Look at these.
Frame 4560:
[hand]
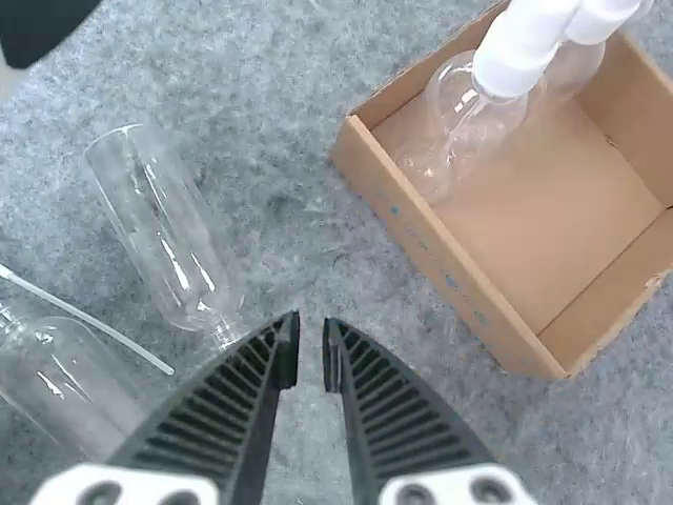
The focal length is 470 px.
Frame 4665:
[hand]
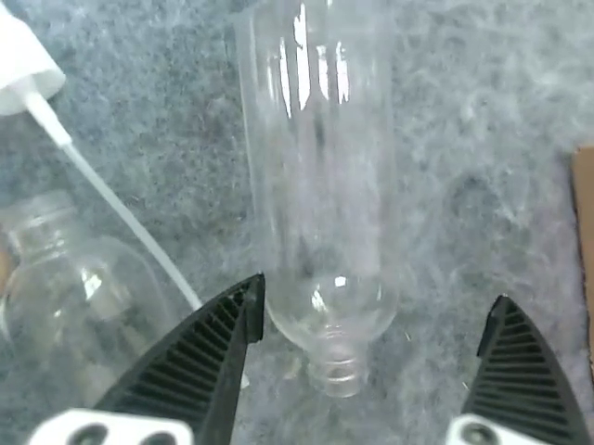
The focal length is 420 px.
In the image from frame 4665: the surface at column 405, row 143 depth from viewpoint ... 150 mm
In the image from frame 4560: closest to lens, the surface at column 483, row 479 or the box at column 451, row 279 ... the surface at column 483, row 479
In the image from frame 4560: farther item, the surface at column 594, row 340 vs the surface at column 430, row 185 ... the surface at column 430, row 185
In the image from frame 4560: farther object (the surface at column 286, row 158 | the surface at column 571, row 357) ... the surface at column 286, row 158
